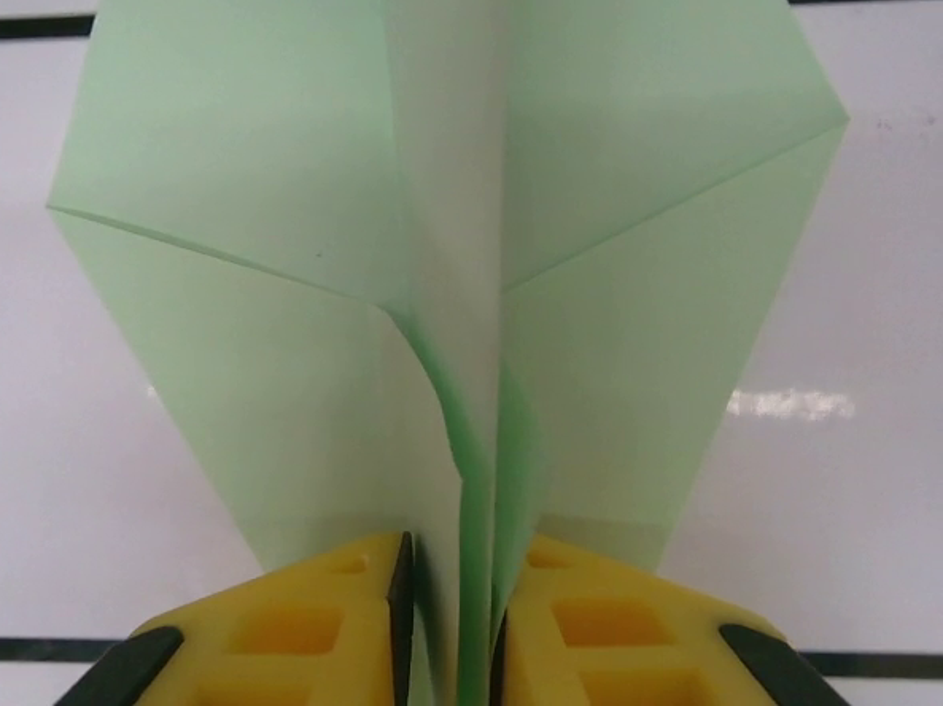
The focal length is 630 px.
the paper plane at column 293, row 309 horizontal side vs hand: left
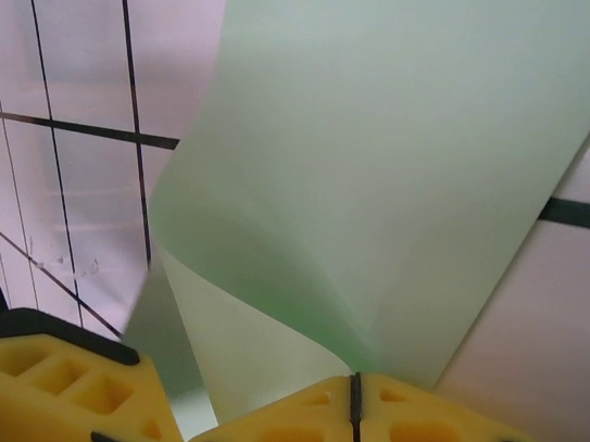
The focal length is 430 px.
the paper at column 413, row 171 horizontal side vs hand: right
